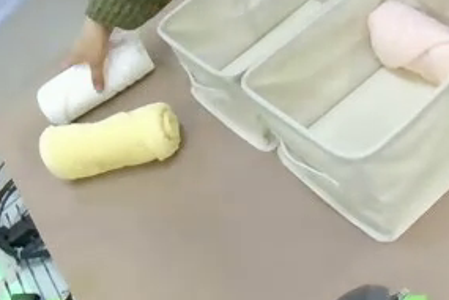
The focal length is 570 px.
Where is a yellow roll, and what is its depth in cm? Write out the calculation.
Location: (129, 139)
Edge pixels: (105, 121), (115, 167)
Size in the image = sqrt((115 - 105)**2 + (167 - 121)**2) = 47 px
Physical size ~ 7.0 cm
Distance = focal length * physical size / size in the image = 570 * 7.0 / 47 = 84.9 cm
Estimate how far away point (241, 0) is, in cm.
88.1
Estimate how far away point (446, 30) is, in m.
0.669
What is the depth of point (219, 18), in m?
0.878
